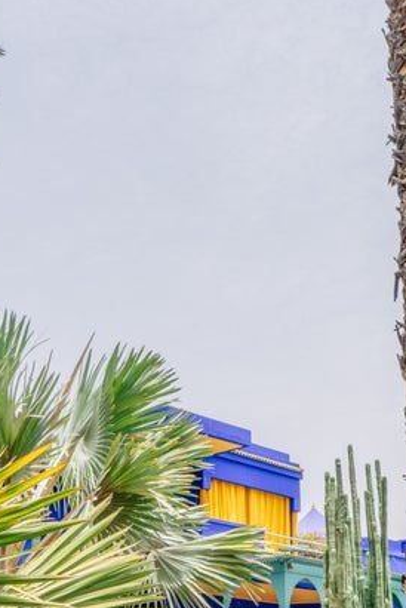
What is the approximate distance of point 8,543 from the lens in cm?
393

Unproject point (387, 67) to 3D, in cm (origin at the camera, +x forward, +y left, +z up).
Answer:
(727, -124, 157)

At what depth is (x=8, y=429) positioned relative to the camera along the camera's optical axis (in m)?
9.02

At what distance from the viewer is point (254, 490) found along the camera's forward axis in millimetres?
25068

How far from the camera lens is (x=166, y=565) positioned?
10.6 metres

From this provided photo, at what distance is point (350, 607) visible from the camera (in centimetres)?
1109

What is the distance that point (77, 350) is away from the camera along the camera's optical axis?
9.49 meters

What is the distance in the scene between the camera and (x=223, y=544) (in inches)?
419

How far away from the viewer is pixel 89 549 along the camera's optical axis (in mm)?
4998

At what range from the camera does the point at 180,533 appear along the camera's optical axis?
35.6ft
